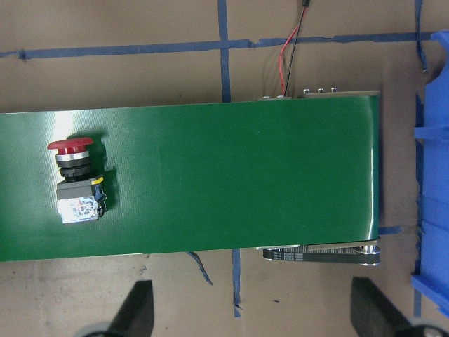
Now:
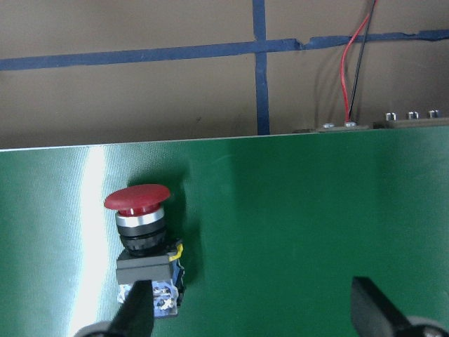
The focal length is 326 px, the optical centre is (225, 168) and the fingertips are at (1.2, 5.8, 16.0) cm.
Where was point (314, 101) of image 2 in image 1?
[262, 83]
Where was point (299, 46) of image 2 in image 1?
[251, 45]
